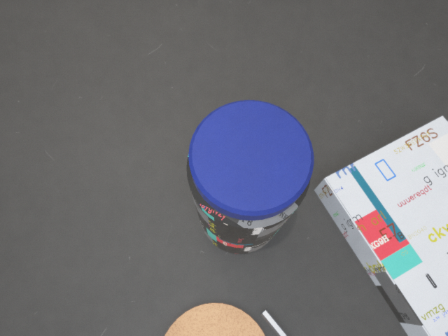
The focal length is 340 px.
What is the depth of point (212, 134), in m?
0.181
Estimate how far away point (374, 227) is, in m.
0.276
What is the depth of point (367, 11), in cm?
40.0
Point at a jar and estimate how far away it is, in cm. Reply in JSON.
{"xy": [248, 173], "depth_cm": 17.3}
